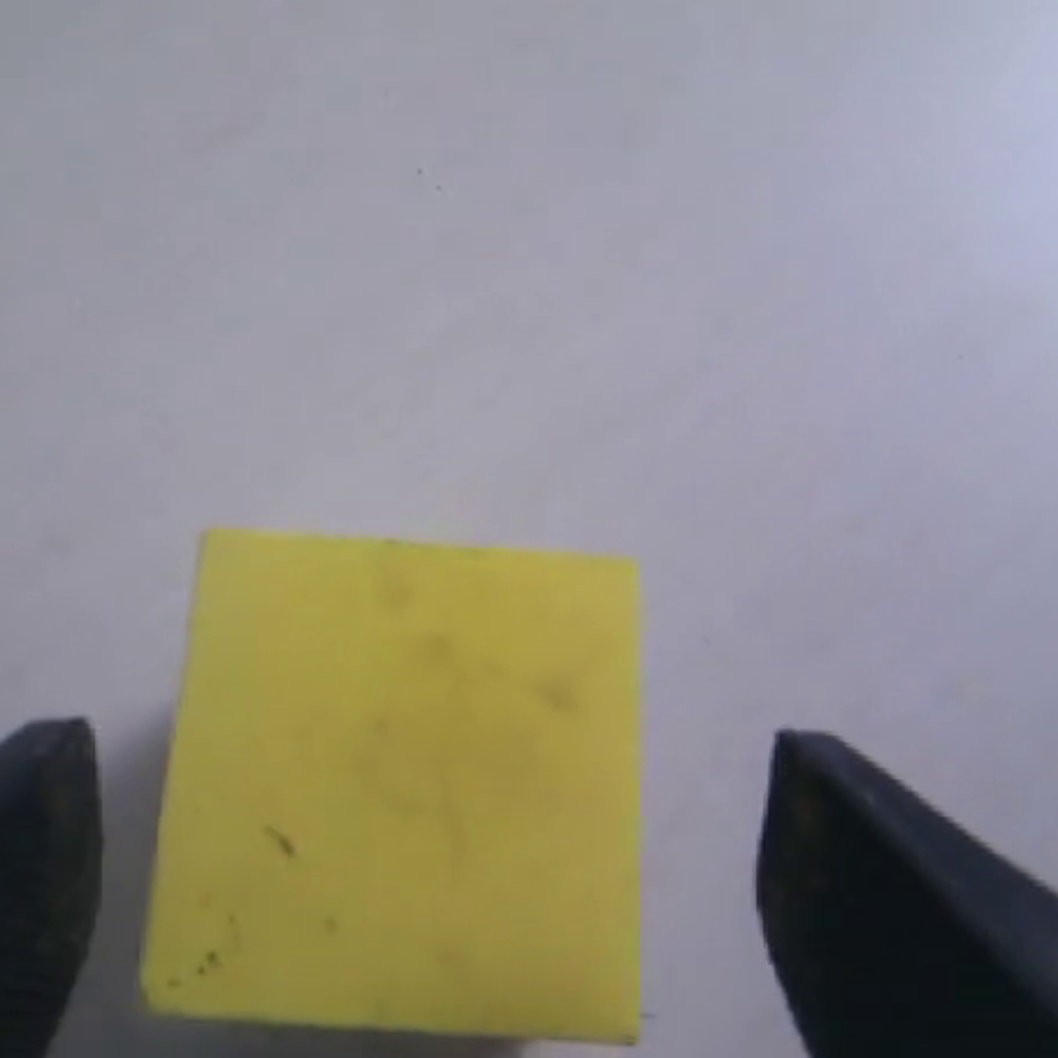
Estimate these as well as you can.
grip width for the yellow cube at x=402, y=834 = 5.8 cm.
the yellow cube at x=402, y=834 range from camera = 14.0 cm.
